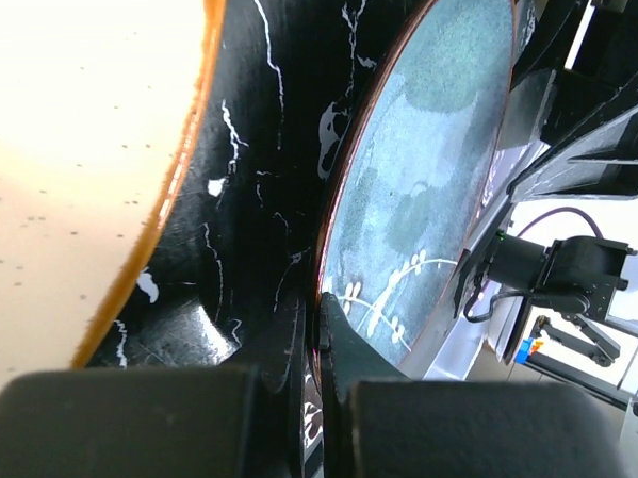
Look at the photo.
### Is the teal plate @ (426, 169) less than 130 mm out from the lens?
no

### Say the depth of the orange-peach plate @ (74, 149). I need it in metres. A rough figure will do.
roughly 0.06 m

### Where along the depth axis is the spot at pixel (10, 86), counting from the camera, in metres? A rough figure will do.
roughly 0.06 m

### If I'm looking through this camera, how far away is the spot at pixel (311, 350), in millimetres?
roughly 137 mm

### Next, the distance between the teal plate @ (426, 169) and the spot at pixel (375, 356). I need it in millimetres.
roughly 153 mm

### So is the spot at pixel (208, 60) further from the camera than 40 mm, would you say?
yes

